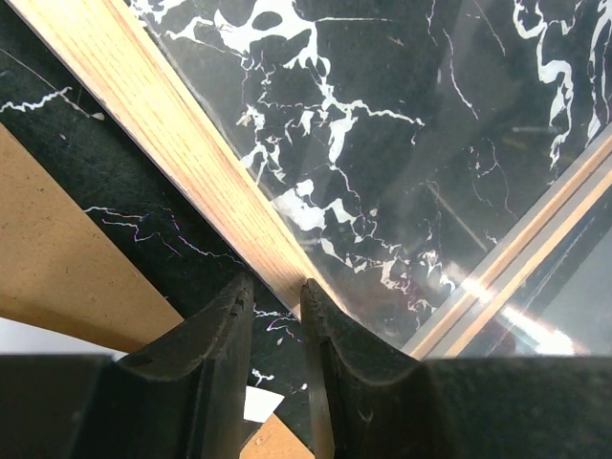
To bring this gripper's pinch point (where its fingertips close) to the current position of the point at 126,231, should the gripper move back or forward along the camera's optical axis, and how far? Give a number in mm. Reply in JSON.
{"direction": "back", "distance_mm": 26}

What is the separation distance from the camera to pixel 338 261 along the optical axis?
7.38 inches

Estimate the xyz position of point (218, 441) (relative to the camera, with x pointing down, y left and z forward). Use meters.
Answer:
(0.039, 0.016, 0.075)

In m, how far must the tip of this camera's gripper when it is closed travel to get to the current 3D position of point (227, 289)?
0.026

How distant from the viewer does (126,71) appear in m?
0.097

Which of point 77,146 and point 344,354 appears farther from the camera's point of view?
point 77,146

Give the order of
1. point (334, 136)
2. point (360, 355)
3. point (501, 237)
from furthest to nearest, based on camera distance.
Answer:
point (501, 237)
point (334, 136)
point (360, 355)

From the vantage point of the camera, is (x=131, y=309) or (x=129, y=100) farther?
(x=131, y=309)

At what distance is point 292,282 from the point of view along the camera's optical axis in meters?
0.158

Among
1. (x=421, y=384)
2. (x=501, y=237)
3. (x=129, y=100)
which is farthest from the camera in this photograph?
(x=501, y=237)

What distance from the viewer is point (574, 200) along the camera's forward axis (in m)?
0.276

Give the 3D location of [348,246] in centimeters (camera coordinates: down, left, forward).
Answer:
(0.8, -1.9, 18.7)

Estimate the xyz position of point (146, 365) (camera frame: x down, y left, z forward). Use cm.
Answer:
(2.3, 2.7, 6.9)

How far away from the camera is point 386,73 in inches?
6.23

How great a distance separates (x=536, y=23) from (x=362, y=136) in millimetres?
111

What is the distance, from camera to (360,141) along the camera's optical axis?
6.49 inches

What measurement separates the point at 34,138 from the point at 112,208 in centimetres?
2.7

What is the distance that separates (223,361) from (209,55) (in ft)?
0.276

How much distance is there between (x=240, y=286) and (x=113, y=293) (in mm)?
40

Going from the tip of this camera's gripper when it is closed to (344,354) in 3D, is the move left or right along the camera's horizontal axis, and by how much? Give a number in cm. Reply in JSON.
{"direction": "right", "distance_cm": 1.9}

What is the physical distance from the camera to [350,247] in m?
0.188

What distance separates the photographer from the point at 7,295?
0.346ft

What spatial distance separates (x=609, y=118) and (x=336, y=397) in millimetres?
323

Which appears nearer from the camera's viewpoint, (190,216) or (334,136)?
(190,216)

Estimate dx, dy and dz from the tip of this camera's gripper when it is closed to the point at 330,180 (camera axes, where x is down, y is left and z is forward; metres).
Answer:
(-0.038, -0.021, 0.015)

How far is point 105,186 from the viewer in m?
0.113

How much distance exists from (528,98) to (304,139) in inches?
5.66
